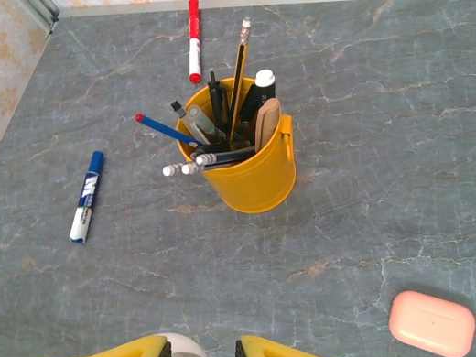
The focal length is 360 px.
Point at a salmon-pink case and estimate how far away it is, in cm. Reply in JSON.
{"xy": [437, 325], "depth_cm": 29.0}
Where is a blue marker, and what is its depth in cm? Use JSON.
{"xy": [82, 217], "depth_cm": 46.2}
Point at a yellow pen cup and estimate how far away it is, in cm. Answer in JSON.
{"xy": [254, 187], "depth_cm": 34.0}
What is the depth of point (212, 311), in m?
0.380
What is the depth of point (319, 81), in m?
0.424
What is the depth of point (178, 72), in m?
0.509
